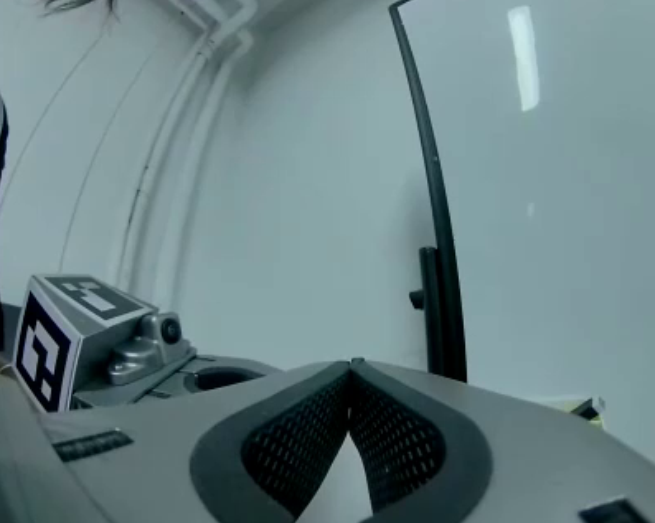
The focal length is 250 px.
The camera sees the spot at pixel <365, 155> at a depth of 81.3 cm.
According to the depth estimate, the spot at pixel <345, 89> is 93.5 cm from the camera.
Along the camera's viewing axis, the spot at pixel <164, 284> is 99.4 cm out.
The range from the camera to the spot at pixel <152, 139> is 97.2 cm.
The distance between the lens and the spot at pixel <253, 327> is 97.7 cm.
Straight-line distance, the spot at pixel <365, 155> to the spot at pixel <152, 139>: 98.9 cm.
